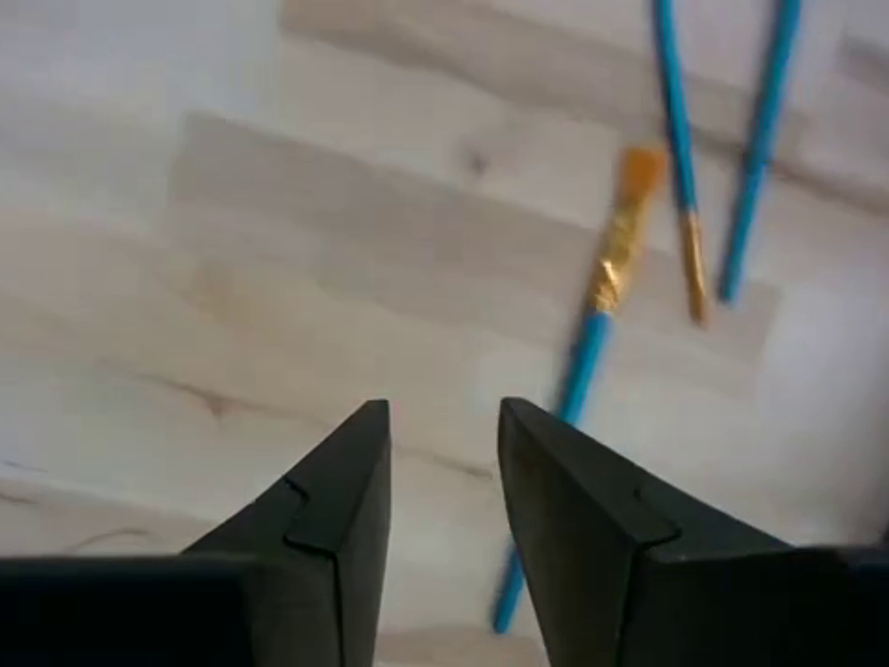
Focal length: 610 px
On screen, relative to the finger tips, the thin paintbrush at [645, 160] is higher.
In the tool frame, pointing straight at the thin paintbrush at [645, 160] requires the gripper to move up.
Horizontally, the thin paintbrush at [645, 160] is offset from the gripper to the right.
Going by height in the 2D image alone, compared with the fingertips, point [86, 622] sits lower.
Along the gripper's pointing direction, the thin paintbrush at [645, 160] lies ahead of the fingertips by 116mm.
